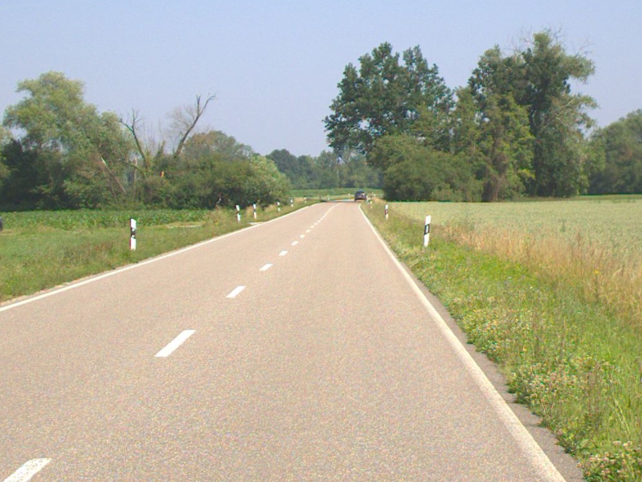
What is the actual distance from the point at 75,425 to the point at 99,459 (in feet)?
6.35

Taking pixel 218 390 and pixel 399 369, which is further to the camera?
pixel 399 369

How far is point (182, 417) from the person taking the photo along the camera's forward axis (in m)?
15.1

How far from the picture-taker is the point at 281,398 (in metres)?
16.5

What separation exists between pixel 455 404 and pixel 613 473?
4337 mm

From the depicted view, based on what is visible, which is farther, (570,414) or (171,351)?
(171,351)

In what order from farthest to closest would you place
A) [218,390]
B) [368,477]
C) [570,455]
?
[218,390]
[570,455]
[368,477]

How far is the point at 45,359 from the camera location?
20042 millimetres

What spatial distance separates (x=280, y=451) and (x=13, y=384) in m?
4.92

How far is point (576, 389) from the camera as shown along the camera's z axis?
14779mm

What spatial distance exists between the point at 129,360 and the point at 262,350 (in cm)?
166

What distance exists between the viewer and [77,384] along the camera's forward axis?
694 inches

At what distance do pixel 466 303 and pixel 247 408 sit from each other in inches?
561

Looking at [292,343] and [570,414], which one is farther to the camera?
[292,343]

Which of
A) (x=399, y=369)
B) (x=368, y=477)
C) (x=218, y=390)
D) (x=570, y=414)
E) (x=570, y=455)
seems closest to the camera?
(x=368, y=477)

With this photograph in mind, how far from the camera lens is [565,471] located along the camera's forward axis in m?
12.2

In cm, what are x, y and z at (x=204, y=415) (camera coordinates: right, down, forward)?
(-79, 118, 1519)

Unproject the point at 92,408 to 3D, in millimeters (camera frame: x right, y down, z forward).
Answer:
(-1606, 1166, 15719)

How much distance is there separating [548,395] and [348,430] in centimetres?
212

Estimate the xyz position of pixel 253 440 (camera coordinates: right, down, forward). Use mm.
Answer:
(-416, 1220, 13764)

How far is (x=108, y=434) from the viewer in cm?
1408

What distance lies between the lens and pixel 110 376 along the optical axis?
18.4 meters

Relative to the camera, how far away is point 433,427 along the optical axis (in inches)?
571
